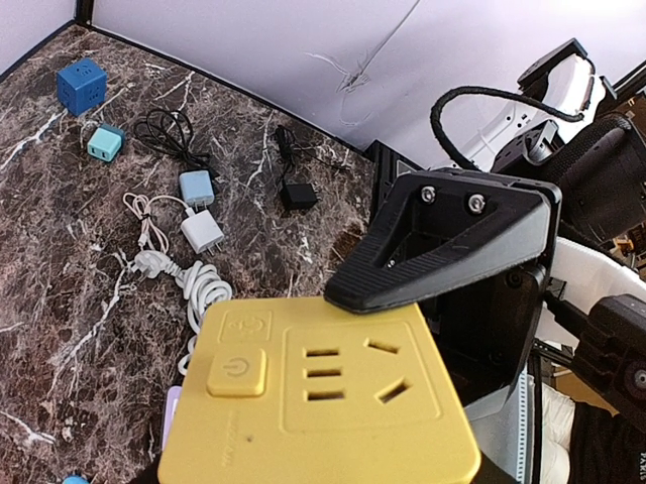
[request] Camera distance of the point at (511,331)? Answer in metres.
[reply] 0.128
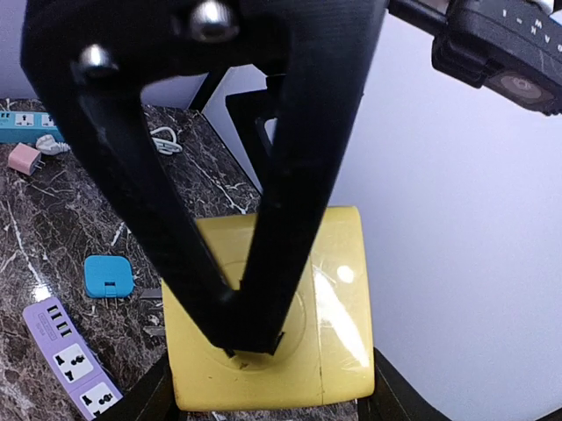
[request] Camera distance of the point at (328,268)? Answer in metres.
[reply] 0.080
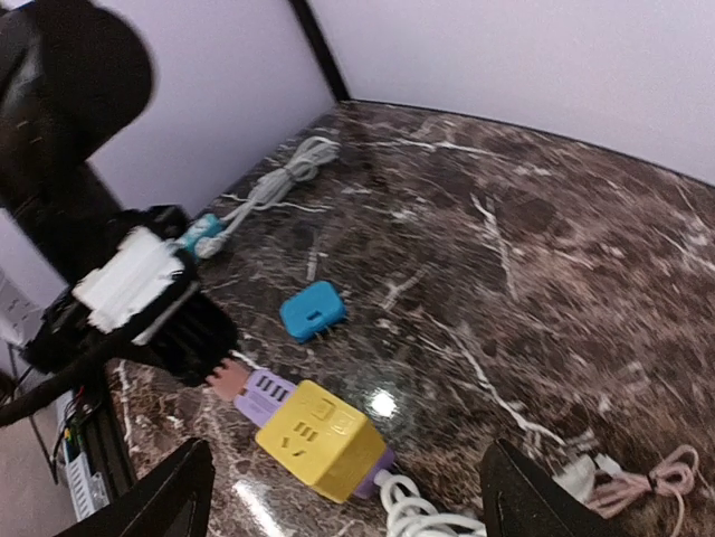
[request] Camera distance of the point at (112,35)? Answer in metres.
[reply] 0.112
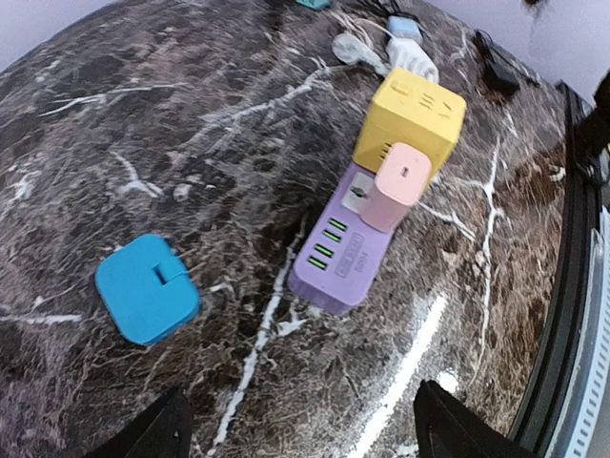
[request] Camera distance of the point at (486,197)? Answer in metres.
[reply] 0.290
